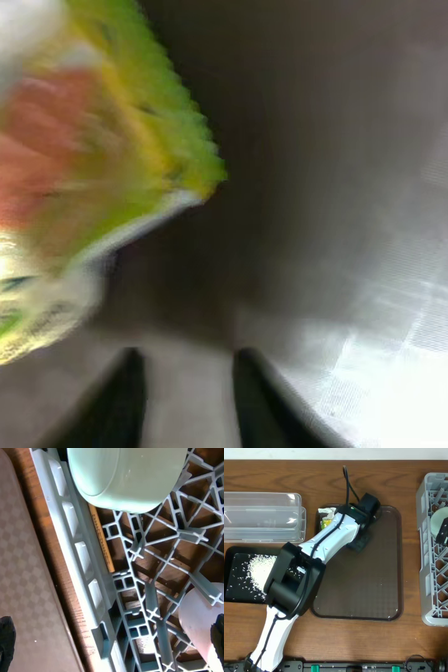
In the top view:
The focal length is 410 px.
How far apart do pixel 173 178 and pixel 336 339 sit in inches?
2.26

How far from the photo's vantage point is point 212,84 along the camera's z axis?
88mm

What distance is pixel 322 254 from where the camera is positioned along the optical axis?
9.6cm

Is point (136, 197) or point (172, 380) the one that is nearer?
point (136, 197)

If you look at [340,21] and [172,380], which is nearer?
[340,21]

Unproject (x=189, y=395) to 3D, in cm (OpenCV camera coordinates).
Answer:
(-1.0, 4.7, 10.9)

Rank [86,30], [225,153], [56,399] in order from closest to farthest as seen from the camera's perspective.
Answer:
[86,30] → [225,153] → [56,399]

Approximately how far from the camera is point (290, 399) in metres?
0.07

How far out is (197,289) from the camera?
101mm

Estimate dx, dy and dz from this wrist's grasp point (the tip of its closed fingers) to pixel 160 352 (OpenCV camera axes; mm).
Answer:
(-7, 1, 12)

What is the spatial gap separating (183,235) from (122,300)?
0.02 m

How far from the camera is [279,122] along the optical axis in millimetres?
89

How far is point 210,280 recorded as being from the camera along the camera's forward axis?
0.328 feet

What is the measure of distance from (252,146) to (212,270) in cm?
3.1

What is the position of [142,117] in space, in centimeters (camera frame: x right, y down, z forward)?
(-1.6, -2.0, 7.6)

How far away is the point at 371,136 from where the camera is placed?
0.291 feet

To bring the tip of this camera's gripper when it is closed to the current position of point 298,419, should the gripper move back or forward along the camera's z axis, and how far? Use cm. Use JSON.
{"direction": "back", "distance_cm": 3.3}

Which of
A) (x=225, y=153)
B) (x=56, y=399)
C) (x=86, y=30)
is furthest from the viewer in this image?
(x=56, y=399)

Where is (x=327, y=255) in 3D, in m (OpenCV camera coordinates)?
(0.024, 0.007, 0.096)

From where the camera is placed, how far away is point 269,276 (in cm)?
9.9

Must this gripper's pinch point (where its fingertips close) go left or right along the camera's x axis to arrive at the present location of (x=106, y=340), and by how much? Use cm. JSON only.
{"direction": "left", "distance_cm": 2.2}

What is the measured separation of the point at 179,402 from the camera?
11.0cm

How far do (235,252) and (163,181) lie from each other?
0.03 meters

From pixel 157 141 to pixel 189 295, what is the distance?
42mm

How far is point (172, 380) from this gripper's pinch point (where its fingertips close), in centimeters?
1.7

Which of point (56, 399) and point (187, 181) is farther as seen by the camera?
point (56, 399)
